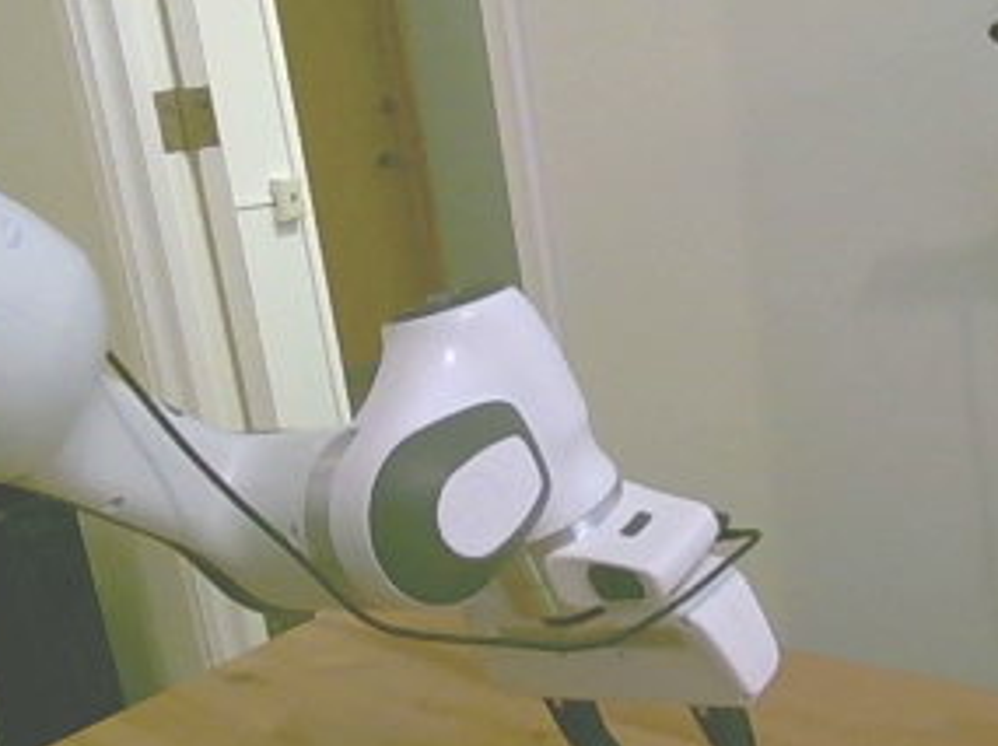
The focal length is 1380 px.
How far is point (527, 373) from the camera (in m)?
0.70
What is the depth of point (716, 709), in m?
0.76
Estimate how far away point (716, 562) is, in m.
0.73
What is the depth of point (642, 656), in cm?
75.8
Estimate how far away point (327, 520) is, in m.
0.65
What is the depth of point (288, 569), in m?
0.68
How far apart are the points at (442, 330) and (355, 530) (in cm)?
11.2
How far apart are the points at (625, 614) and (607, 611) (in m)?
0.01
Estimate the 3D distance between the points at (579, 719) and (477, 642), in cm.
7.7
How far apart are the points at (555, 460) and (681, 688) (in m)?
0.15
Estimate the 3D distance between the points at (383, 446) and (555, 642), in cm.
20.3
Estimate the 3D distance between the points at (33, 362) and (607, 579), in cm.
31.9
